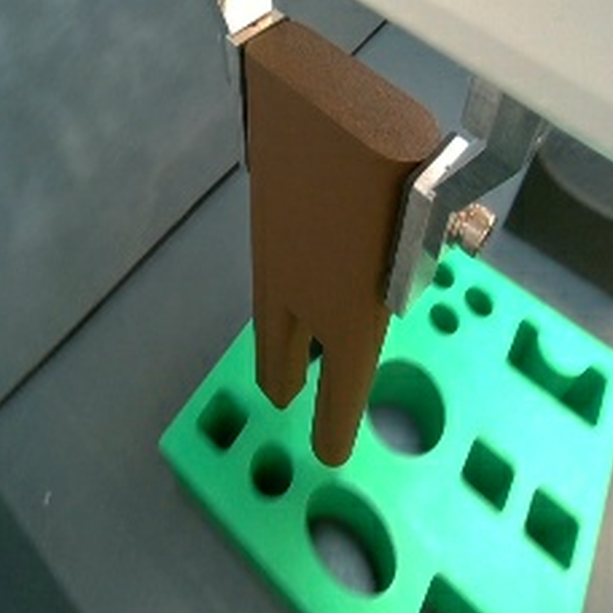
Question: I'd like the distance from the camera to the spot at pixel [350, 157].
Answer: 115 millimeters

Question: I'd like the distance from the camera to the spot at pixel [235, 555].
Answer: 274 millimeters

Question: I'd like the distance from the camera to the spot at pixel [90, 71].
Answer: 343 millimeters

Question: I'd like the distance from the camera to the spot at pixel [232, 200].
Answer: 422 millimeters

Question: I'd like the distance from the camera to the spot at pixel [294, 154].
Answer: 131 millimeters

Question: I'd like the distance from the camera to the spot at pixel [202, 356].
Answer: 340 millimeters

